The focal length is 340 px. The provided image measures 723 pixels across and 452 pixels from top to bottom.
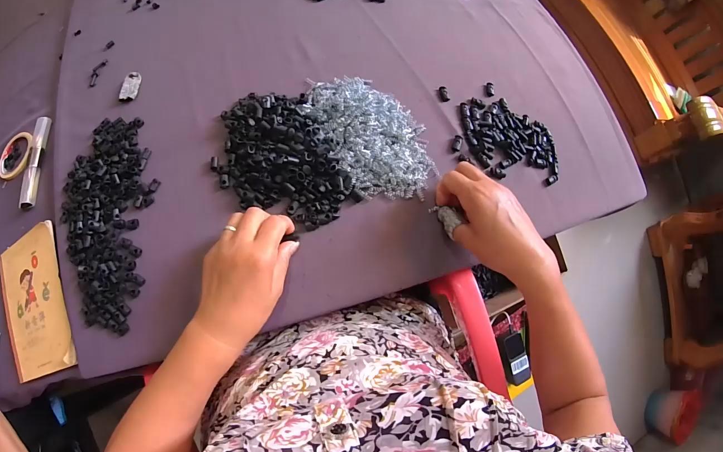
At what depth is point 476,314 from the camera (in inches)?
15.38

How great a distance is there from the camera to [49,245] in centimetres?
32.3

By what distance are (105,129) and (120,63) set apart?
132 mm

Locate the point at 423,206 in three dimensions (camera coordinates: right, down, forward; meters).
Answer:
(0.071, -0.023, 0.383)

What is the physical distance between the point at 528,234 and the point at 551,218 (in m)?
0.140

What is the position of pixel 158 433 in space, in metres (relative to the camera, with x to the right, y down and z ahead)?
(-0.169, 0.174, 0.214)

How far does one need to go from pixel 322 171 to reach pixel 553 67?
0.463 meters

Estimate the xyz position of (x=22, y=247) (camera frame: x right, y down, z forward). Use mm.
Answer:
(-490, 5, 318)

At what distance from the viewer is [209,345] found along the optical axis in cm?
25.9

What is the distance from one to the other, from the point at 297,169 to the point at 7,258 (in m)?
0.472

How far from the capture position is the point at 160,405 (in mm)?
228

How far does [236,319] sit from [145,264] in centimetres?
15.0

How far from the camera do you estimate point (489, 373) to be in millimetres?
375

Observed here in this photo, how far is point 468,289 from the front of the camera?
1.311 feet

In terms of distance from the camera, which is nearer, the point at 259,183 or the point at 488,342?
the point at 259,183

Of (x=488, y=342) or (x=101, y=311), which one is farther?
(x=488, y=342)

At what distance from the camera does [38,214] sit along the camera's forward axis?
342 millimetres

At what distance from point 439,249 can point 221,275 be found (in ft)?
0.753

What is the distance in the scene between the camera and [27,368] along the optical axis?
272 mm

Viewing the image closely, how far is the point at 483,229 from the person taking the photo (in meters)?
0.307
